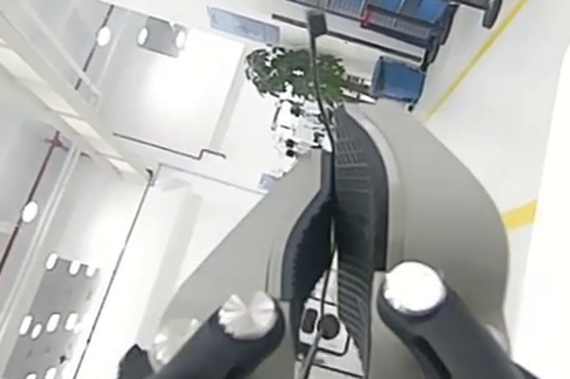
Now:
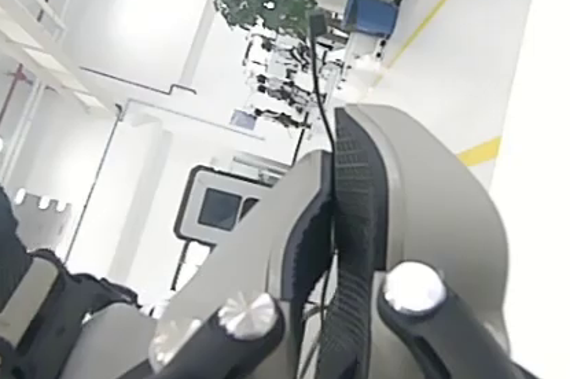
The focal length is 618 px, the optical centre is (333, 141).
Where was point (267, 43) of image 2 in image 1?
[295, 108]
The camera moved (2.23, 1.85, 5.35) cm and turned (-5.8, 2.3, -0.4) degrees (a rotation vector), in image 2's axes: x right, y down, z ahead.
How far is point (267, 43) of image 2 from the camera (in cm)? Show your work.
In image 1: (295, 108)
Lens distortion: small
With the camera's turn undone = (295, 108) rotated by (5.8, -2.3, 0.4) degrees = (270, 44)
Parallax in x = 270 - 267 = 3 px, too small to triangulate
Estimated depth ≈ 682.4 cm
